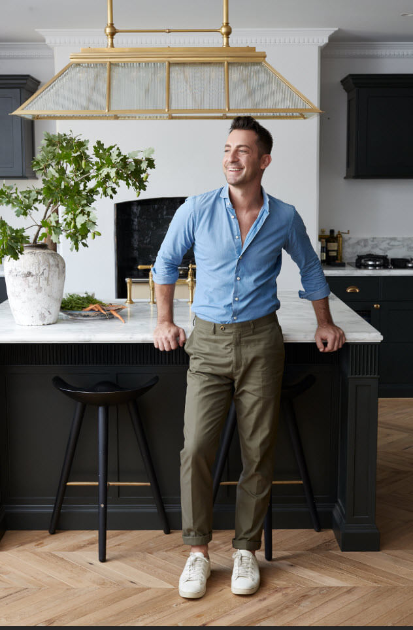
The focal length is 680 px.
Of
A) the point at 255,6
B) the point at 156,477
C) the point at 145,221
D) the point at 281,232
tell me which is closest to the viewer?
the point at 281,232

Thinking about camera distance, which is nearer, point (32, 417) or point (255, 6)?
point (32, 417)

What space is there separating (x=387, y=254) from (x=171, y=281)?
3900 millimetres

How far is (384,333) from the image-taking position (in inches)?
217

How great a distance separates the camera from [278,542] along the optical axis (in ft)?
10.1

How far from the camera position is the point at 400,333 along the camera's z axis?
5543mm

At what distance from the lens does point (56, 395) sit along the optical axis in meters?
3.13

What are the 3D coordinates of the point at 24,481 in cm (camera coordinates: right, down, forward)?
(-85, 78, 318)

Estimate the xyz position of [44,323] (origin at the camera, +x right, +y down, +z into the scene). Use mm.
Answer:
(-713, 39, 2980)

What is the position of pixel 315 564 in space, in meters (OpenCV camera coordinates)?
(0.46, 1.06, 2.88)

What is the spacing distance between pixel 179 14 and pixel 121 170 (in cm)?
267

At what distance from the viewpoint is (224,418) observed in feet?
8.79

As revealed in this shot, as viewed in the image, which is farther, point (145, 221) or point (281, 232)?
point (145, 221)

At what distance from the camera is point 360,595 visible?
2.64 metres

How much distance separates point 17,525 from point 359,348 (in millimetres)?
1777

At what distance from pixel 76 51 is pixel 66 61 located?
116mm

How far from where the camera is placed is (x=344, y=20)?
512 cm

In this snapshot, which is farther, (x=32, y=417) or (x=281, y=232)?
(x=32, y=417)

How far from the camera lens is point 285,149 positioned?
5582 millimetres

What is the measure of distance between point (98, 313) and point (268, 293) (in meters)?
0.90

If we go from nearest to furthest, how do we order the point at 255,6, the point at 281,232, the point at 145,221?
the point at 281,232, the point at 255,6, the point at 145,221

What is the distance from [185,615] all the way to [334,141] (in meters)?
4.64

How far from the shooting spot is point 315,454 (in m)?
3.17
